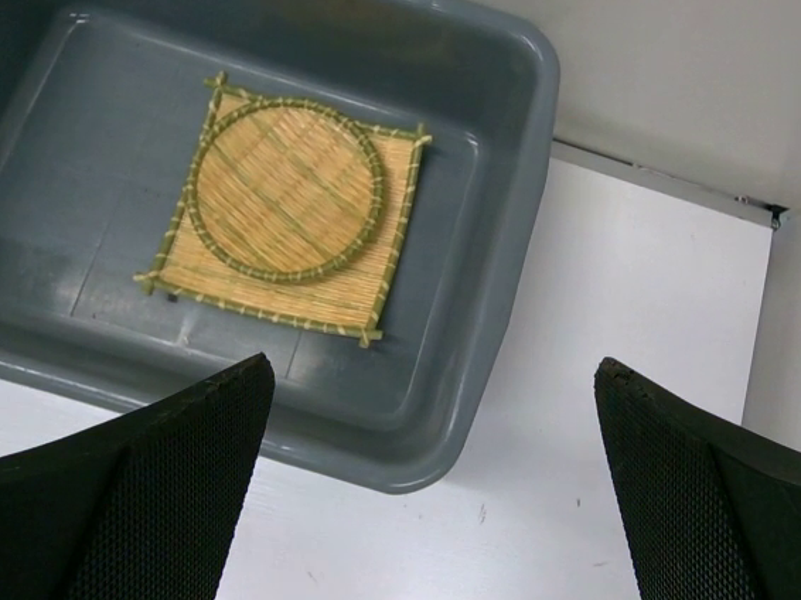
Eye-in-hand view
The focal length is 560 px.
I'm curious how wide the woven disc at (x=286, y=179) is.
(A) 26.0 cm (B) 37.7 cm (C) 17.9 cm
(C)
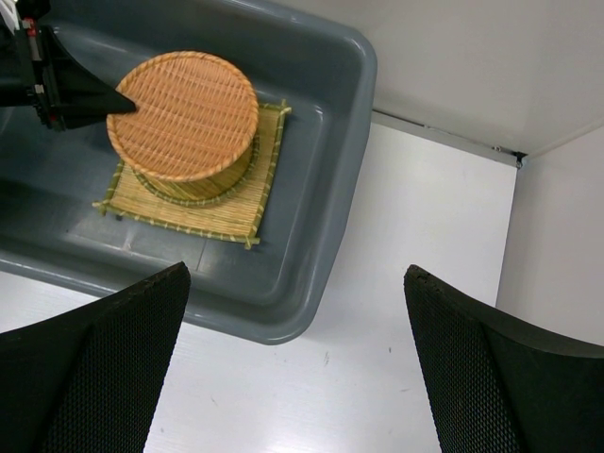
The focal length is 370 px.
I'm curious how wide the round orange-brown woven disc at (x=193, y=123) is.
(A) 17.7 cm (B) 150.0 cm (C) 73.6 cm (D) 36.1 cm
(A)
